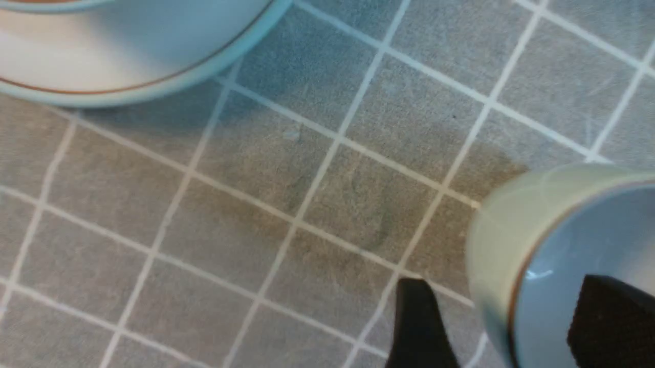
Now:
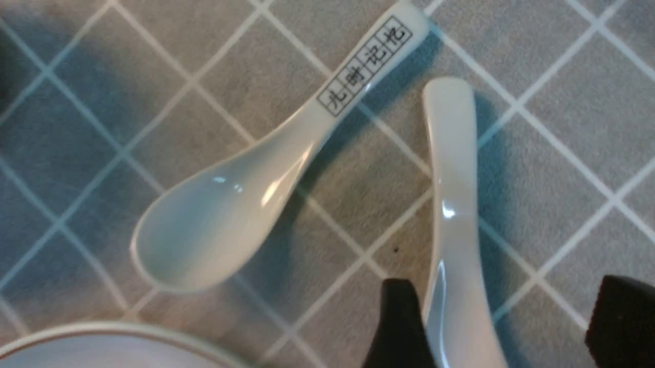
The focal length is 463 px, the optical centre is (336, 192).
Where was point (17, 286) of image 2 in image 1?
out of view
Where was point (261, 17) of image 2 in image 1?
out of view
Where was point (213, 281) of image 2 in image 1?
out of view
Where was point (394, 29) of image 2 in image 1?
out of view
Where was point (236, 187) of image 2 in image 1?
out of view
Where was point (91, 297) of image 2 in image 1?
out of view
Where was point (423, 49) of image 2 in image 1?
out of view
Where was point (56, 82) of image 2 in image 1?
out of view
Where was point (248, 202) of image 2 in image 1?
out of view
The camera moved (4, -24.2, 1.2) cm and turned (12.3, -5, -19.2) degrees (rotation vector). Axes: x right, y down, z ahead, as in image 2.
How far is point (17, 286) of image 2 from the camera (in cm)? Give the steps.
Same point in image 1: out of view, so can't triangulate
Estimated depth ≈ 18.7 cm
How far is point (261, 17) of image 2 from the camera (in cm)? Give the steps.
Same point in image 1: out of view, so can't triangulate
Estimated depth ≈ 18.0 cm
